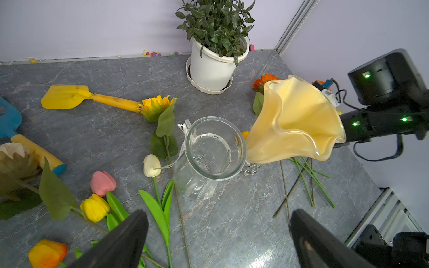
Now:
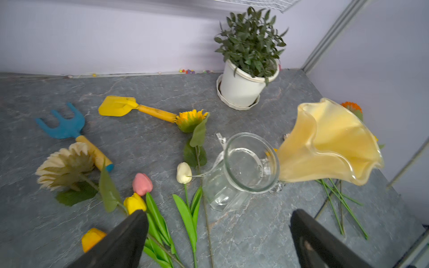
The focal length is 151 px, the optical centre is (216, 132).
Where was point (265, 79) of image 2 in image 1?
[234, 58]
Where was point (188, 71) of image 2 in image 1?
[153, 53]
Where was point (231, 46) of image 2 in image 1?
[193, 21]
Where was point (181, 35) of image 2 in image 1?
[138, 10]
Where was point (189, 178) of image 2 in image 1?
[157, 171]
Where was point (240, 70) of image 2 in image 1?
[207, 49]
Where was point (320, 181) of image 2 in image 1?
[293, 159]
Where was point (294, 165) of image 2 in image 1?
[264, 147]
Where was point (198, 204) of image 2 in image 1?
[169, 197]
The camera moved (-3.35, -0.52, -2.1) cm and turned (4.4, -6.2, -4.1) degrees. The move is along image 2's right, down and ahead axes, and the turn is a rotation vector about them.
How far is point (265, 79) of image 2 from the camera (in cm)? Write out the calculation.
Match in image 1: (234, 58)
Lens distortion: small, but non-square pixels can throw off triangulation
Estimated depth ≈ 40.5 cm
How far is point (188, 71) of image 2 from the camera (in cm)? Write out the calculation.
Match in image 1: (153, 53)
Lens distortion: small, but non-square pixels can throw off triangulation
Estimated depth ≈ 57.3 cm
